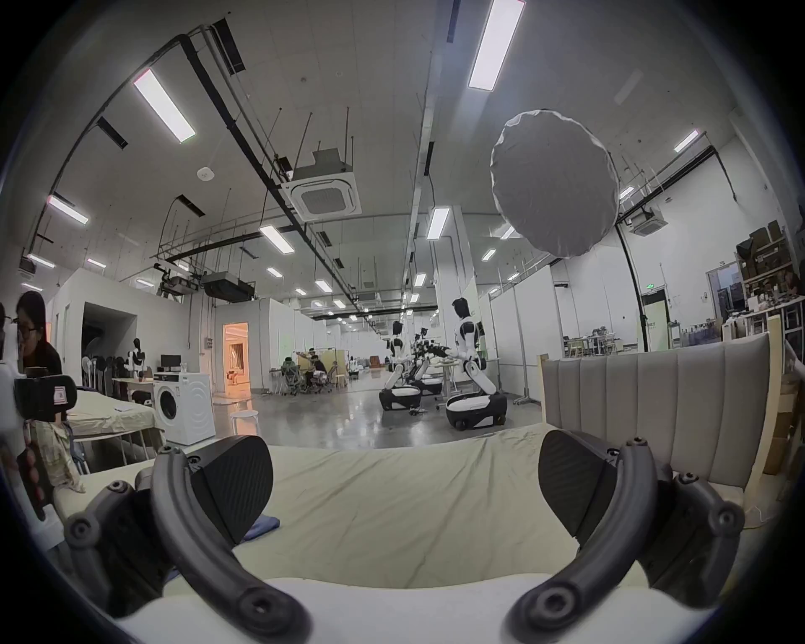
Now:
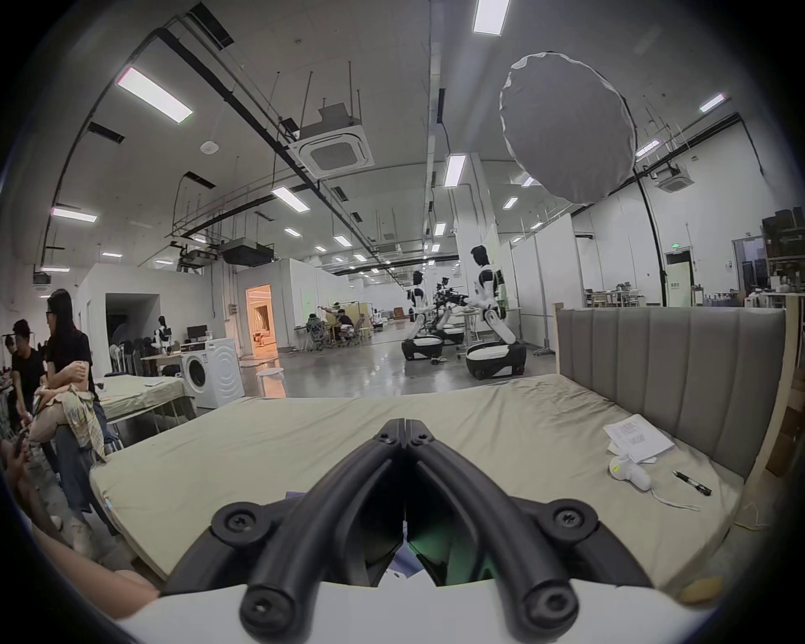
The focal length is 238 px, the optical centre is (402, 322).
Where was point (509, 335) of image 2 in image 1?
[489, 386]
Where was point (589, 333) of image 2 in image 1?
[577, 382]
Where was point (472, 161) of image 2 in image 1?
[454, 214]
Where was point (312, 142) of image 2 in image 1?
[304, 184]
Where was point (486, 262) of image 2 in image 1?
[467, 314]
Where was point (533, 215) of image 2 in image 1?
[510, 266]
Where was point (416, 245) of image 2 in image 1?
[395, 294]
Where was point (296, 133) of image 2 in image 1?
[289, 173]
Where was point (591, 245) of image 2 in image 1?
[566, 293]
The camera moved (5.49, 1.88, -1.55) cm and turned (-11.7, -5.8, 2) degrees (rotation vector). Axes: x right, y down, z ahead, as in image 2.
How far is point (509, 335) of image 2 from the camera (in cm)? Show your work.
In image 1: (489, 386)
Lens distortion: small
With the camera's turn undone = (489, 386) rotated by (11.7, 5.8, -2) degrees = (516, 334)
Disparity in x = 516 - 509 = 7 px, too small to triangulate
Depth by eye ≈ 264.9 cm
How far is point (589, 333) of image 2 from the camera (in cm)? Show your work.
In image 1: (577, 382)
Lens distortion: too large to triangulate
Depth by eye ≈ 78.5 cm
